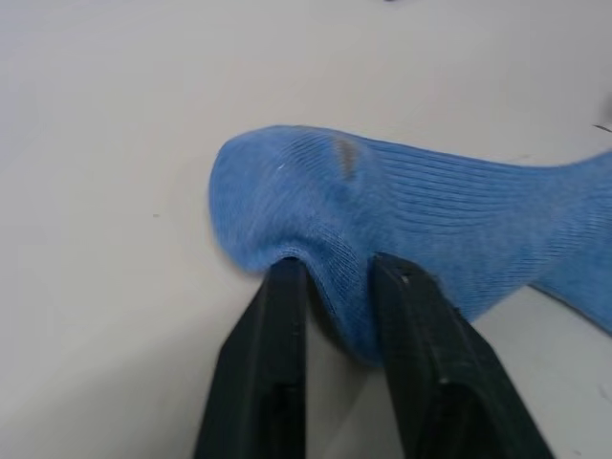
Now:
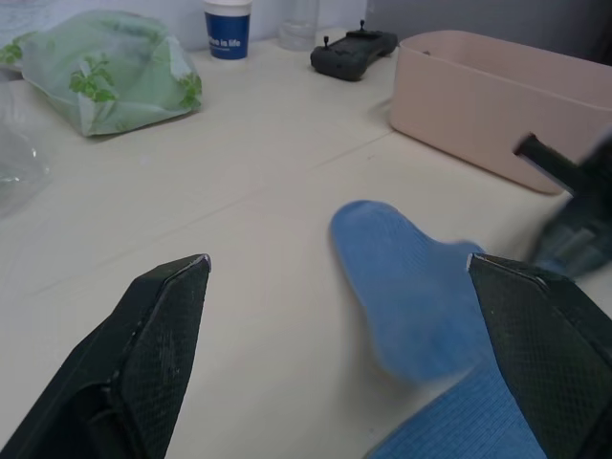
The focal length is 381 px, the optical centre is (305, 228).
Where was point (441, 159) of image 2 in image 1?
out of view
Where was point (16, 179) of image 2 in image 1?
out of view
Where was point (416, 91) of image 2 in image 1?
out of view
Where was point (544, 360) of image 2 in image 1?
on the gripper
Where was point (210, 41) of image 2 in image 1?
out of view
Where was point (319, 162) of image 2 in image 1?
out of view
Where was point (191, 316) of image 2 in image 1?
on the gripper
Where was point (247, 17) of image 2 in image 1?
out of view
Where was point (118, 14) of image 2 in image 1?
out of view
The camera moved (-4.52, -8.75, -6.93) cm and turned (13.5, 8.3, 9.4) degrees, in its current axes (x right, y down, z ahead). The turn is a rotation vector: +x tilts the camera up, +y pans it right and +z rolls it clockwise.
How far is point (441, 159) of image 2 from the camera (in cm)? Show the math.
Match in image 1: out of view, so can't triangulate
Estimated depth ≈ 43.2 cm
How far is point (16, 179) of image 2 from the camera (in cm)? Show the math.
Match in image 1: out of view, so can't triangulate
Estimated depth ≈ 32.5 cm
